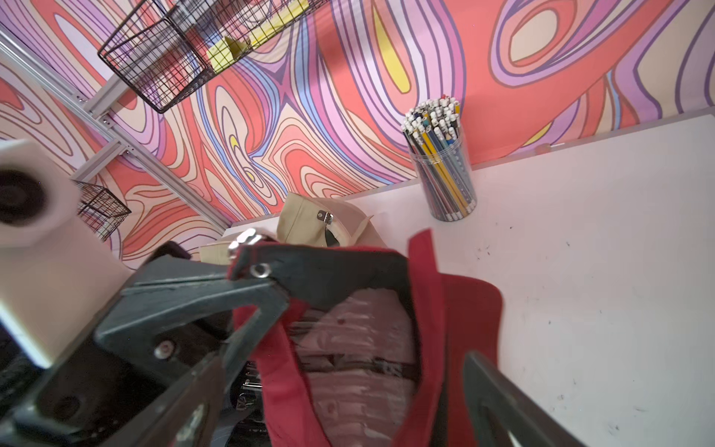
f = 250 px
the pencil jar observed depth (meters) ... 0.381
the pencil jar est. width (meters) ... 0.079
